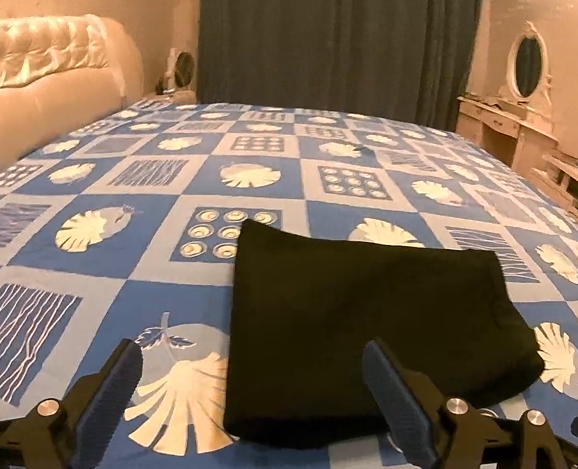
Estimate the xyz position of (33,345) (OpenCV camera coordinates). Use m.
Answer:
(-0.277, 0.119, 0.242)

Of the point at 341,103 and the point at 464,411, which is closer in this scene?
the point at 464,411

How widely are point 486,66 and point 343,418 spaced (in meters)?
3.77

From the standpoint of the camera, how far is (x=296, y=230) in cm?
50.0

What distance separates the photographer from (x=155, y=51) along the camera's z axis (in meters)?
2.08

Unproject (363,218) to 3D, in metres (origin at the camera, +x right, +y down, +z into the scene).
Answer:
(0.137, -0.031, 0.565)

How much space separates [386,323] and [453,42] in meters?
3.46

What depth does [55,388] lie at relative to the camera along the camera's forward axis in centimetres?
20.9

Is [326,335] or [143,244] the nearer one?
[326,335]

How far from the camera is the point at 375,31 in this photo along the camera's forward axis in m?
2.48

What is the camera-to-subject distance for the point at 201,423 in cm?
21.8

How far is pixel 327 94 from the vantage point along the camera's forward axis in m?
2.81

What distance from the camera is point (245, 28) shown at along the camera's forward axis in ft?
8.13

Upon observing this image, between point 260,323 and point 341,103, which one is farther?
point 341,103

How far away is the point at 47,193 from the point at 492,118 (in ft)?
9.74

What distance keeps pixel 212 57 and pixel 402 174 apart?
257.7 centimetres

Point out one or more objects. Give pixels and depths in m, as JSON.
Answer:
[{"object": "bed", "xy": [160, 182], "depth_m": 0.624}]

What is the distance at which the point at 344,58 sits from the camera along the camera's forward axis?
262.6cm
